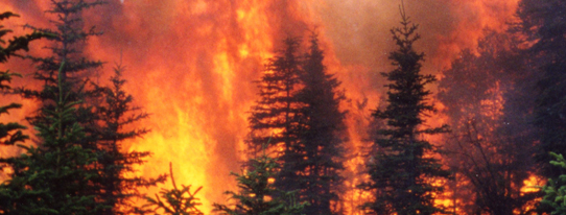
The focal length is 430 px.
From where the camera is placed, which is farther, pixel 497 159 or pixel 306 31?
pixel 306 31

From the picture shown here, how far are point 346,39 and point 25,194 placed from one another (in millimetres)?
37963

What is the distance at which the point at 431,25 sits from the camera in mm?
37314

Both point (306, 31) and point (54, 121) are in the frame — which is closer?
point (54, 121)

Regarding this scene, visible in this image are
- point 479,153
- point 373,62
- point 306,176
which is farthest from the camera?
point 373,62

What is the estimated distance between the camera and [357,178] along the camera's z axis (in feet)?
151

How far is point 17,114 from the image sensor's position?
34928mm

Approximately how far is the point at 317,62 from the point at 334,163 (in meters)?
6.75

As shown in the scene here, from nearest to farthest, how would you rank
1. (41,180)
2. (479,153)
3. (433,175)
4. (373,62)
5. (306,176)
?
1. (41,180)
2. (433,175)
3. (306,176)
4. (479,153)
5. (373,62)

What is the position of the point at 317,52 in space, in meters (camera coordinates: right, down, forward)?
(2.44, -3.73, 28.77)

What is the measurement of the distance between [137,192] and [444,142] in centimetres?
2529

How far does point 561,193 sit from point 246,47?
40.2 meters

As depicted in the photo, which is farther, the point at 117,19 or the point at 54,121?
the point at 117,19

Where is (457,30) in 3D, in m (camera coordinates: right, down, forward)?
(15.38, -6.72, 35.97)

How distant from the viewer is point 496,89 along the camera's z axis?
3125cm

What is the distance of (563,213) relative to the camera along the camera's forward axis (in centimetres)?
659

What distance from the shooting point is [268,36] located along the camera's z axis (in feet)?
149

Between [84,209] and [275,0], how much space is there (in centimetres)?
4123

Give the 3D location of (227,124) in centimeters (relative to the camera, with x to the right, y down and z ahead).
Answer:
(-544, 166, 4409)

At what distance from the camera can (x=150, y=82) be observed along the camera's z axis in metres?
42.3

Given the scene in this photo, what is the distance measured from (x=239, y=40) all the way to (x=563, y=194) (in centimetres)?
4047

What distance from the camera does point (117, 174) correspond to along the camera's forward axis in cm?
1911

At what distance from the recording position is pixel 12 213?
6586 mm
